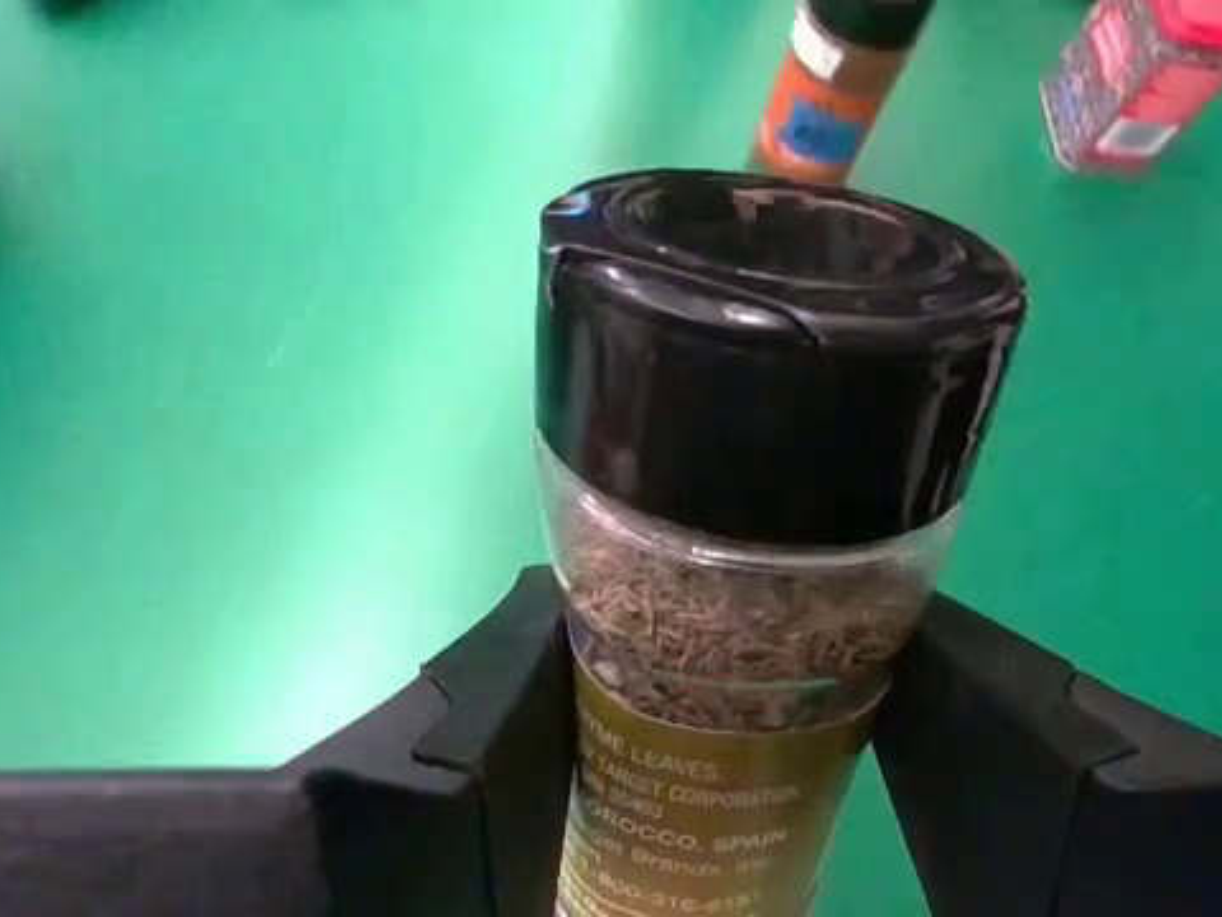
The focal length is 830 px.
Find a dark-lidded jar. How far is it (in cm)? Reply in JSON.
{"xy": [780, 317], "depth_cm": 6.0}
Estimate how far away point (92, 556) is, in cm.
27.0
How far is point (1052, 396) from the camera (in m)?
0.353
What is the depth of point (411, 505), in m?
0.293
